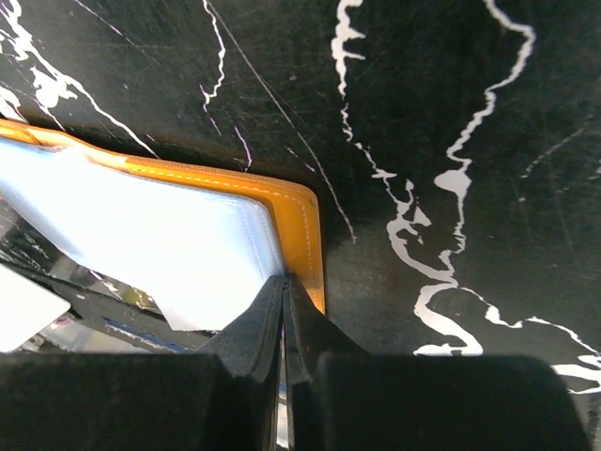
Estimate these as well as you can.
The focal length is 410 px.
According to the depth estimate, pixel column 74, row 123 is 12.4 centimetres from the camera.
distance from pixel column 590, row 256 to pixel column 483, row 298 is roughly 3.3 centimetres
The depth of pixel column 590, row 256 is 9.0 centimetres.
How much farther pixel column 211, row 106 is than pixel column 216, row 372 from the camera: 6.1 centimetres.
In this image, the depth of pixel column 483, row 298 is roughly 11.8 centimetres.
